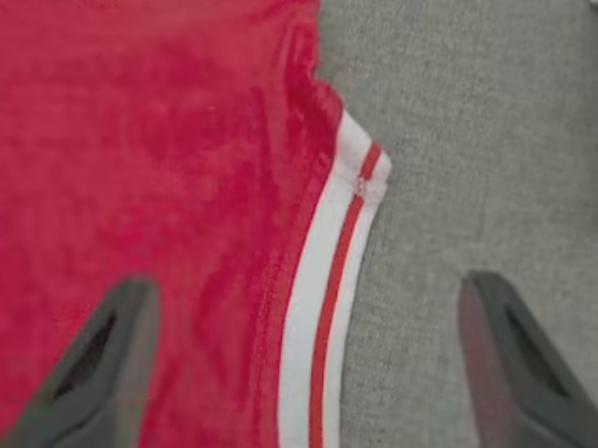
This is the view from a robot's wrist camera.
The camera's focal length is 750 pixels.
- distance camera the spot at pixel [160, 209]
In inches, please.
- roughly 8.3 inches
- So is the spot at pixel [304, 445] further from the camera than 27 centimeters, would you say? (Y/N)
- N
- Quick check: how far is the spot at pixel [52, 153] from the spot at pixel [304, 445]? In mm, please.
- roughly 108 millimeters
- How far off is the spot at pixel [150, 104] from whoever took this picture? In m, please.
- roughly 0.219 meters
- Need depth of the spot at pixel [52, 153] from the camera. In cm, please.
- roughly 21.6 centimeters
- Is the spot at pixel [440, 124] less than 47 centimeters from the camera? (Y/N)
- Y
